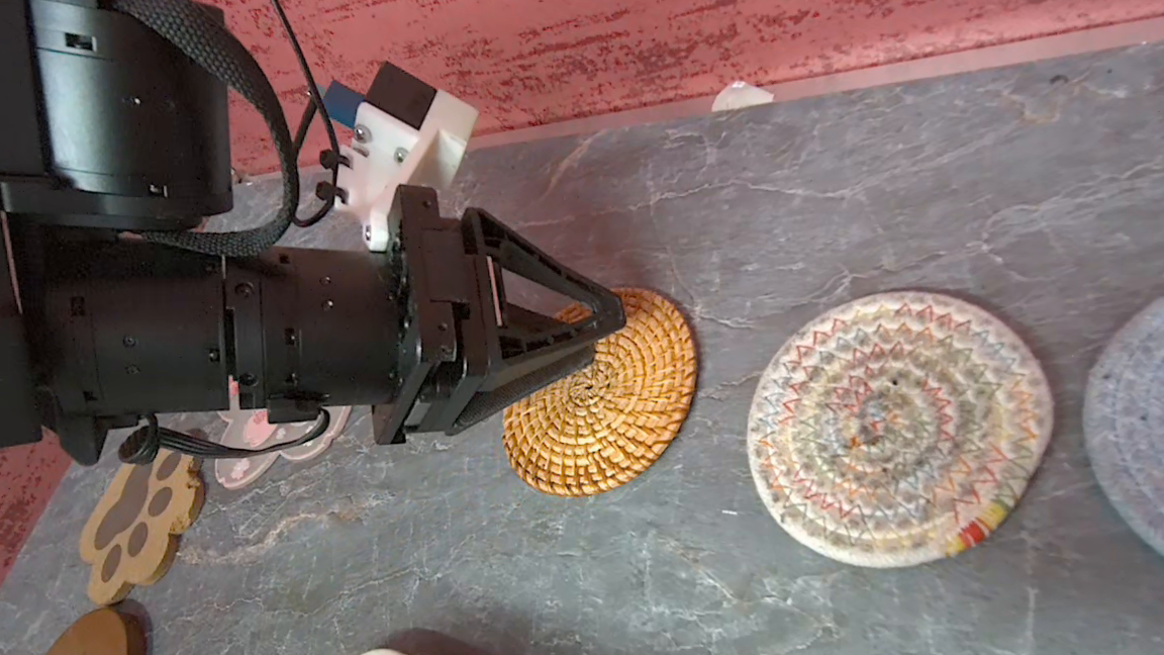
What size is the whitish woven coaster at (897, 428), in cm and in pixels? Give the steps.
Actual span ≈ 10.3 cm
Edges: (899, 292), (899, 565)
Span in pixels = 565 − 292 = 273 px
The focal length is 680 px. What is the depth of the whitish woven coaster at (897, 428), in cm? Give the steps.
Distance = focal length × actual span ÷ span in pixels = 680 × 10.3 ÷ 273 = 25.7 cm
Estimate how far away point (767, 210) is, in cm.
33.5
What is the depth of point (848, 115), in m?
0.335
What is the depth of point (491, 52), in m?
0.442
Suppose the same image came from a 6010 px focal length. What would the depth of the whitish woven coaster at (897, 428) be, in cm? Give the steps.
Distance = focal length × actual span ÷ span in pixels = 6010 × 10.3 ÷ 273 = 226.8 cm
